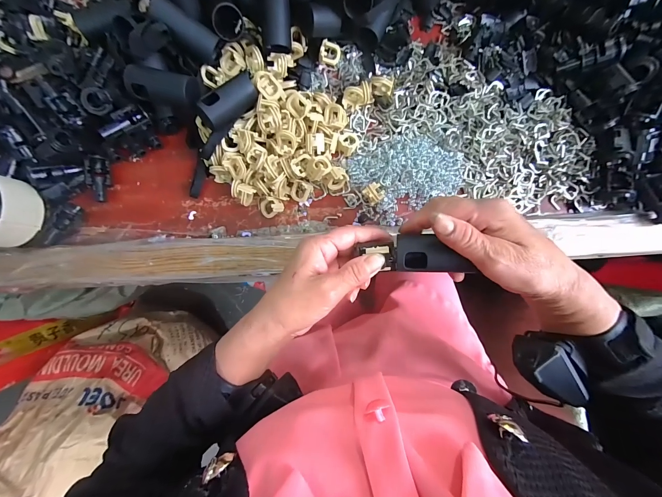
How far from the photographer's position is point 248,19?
0.305m

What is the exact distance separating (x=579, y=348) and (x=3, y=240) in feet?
1.846

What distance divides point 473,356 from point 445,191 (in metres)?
0.225

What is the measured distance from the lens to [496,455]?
14.3 cm

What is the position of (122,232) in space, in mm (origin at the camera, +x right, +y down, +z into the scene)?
(-254, -19, 341)

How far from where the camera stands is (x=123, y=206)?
343 millimetres

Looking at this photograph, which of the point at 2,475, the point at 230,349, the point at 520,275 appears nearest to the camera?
the point at 520,275

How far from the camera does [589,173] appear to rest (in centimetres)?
31.3

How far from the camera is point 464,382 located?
0.236m

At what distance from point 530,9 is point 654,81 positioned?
0.146 m

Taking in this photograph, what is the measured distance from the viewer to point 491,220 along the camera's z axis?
0.195 meters

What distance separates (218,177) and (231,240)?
0.080 metres

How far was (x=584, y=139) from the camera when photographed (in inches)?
12.04

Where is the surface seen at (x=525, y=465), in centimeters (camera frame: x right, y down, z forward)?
(9.9, 11.1, 14.3)

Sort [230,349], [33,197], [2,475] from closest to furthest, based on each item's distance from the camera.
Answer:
[230,349]
[33,197]
[2,475]

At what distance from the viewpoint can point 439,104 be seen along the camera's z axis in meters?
0.329

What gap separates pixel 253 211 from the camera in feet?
1.110

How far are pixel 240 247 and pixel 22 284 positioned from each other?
0.255 metres

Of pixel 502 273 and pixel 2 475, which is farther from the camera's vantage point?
pixel 2 475

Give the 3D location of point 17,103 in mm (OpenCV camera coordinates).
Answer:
(-323, -149, 288)

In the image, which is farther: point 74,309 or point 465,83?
point 74,309

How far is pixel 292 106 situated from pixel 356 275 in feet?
0.689
